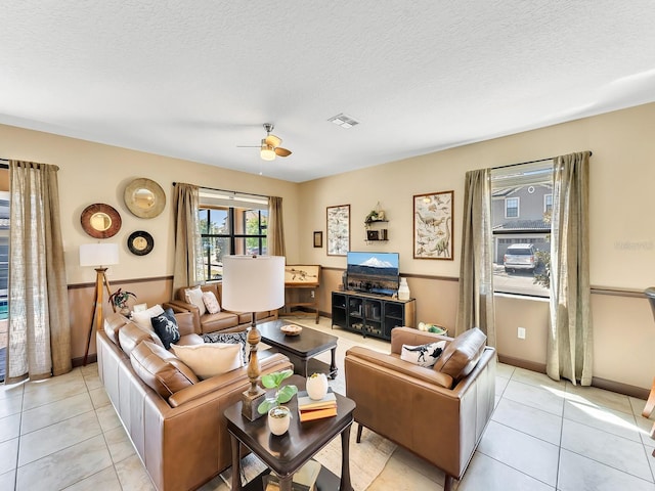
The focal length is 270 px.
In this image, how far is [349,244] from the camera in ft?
16.6

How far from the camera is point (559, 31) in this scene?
65.0 inches

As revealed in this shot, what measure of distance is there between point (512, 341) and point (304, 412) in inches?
120

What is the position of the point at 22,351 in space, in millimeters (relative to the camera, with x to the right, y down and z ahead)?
(-3281, 1138, 2943)

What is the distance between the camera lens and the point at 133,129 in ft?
10.2

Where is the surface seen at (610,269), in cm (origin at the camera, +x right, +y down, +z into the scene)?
(285, 24, 276)

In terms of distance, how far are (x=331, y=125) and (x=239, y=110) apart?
96 centimetres

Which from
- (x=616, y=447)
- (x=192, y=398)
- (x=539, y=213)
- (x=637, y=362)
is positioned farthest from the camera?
(x=539, y=213)

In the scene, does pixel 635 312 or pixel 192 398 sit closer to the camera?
pixel 192 398

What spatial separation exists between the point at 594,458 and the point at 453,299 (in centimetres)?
204

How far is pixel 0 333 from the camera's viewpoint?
150 inches

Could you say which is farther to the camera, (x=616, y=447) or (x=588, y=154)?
(x=588, y=154)

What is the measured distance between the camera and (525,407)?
2.48 m

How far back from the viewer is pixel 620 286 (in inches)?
107

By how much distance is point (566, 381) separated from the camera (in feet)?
9.64

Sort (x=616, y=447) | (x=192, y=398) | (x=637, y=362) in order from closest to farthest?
(x=192, y=398)
(x=616, y=447)
(x=637, y=362)

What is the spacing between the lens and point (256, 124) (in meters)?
2.97

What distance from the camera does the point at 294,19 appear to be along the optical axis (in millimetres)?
1573

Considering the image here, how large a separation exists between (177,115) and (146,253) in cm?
217

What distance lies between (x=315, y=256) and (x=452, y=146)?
3.19 metres

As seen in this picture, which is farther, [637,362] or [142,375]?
[637,362]

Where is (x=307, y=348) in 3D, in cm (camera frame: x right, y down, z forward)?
(-20, 104, 277)

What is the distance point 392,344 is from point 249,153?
3.23 metres
